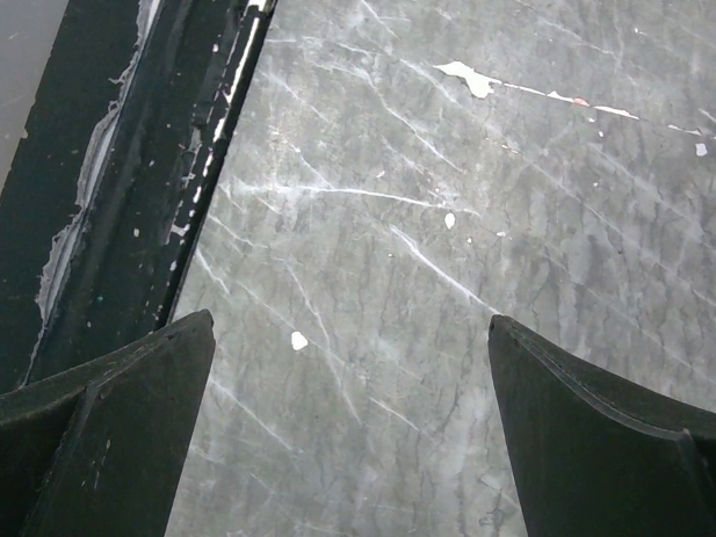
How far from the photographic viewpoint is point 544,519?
103 millimetres

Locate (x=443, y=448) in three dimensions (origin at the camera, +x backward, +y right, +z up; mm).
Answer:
(-268, 46, -96)

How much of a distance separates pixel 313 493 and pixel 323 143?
0.19m

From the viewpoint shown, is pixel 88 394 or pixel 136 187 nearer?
pixel 88 394

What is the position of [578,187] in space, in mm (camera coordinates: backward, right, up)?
(-274, 121, 45)

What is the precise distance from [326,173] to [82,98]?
0.502 ft

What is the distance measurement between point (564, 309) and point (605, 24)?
0.16 m

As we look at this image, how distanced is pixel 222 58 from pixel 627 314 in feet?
0.89

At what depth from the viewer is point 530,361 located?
10.9cm

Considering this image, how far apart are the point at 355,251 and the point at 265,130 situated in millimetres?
88

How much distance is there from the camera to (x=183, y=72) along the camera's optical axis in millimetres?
298

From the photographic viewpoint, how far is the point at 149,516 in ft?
0.36

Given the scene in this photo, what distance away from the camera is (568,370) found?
9.8 cm

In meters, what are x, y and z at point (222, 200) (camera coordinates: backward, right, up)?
(-0.290, -0.078, 0.039)

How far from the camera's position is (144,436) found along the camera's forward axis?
0.349 feet

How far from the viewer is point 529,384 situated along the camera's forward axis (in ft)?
0.36

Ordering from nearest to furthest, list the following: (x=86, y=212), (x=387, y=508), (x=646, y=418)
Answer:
(x=646, y=418) → (x=387, y=508) → (x=86, y=212)

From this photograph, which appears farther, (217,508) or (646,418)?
(217,508)

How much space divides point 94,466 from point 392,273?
20.4 cm

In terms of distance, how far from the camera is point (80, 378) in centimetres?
9.5

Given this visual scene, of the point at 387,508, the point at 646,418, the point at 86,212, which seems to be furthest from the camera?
the point at 86,212

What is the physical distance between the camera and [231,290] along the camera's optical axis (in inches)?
11.22

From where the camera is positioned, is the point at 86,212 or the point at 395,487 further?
the point at 86,212
